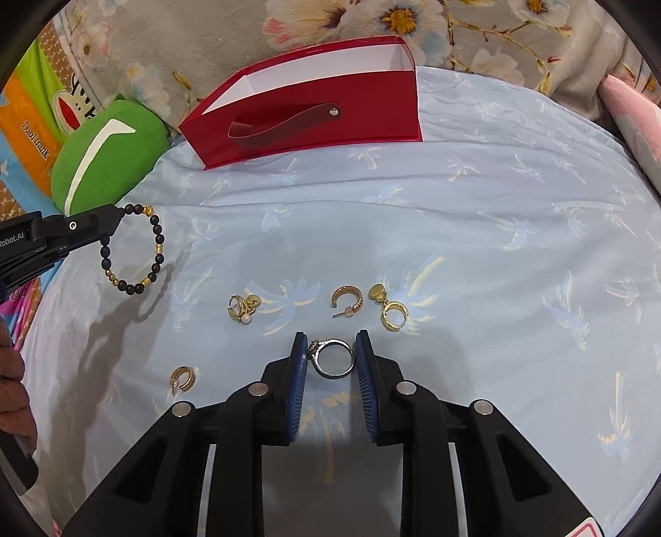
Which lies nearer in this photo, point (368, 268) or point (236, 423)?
point (236, 423)

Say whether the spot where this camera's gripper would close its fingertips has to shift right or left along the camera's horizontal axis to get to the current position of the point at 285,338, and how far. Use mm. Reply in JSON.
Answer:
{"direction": "left", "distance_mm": 27}

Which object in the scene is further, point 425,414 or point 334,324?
point 334,324

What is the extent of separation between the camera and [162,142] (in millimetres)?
462

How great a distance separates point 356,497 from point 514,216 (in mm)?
210

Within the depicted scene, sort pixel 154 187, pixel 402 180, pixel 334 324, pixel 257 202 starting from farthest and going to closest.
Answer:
pixel 154 187, pixel 257 202, pixel 402 180, pixel 334 324

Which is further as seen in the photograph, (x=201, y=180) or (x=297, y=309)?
(x=201, y=180)

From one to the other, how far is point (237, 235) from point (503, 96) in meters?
0.469

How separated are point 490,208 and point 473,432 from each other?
6.77 inches

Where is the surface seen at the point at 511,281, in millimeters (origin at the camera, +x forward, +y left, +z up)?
(129, -109, -2)

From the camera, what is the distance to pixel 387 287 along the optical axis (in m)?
0.146

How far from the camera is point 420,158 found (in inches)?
9.13

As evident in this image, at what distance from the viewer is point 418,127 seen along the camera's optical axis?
252 millimetres

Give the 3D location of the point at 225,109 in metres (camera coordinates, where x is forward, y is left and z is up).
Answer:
(0.251, 0.134, 0.211)

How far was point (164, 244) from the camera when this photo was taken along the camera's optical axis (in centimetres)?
22.9

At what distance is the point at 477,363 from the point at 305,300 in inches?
4.04

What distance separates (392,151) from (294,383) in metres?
0.253

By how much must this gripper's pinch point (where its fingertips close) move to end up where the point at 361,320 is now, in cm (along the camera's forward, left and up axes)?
(0.7, -1.5, 1.3)

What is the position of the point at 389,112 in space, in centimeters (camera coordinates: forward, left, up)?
(23.7, -6.4, 18.3)

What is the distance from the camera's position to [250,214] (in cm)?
21.8

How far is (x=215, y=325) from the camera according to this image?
153 millimetres

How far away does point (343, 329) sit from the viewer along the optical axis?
135mm

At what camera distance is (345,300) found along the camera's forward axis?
147 millimetres

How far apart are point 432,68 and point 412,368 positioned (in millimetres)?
522

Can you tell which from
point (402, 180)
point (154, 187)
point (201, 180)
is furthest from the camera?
point (154, 187)

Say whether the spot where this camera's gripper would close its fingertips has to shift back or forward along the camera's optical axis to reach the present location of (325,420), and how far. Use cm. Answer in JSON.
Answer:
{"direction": "back", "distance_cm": 2.2}

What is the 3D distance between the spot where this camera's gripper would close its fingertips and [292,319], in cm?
3.1
